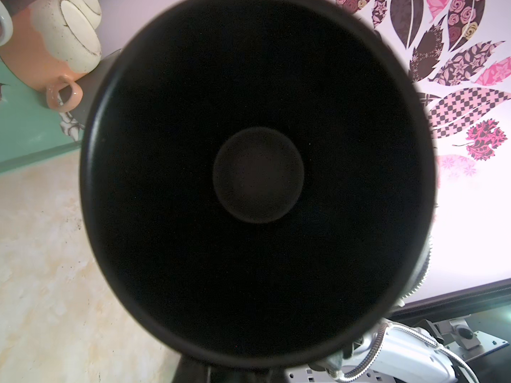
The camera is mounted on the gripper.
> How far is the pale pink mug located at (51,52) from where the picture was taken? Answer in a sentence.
I'd estimate 0.298 m.
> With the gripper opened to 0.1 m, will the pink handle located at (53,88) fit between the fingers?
yes
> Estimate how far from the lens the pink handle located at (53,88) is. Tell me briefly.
Estimated at 0.328 m.
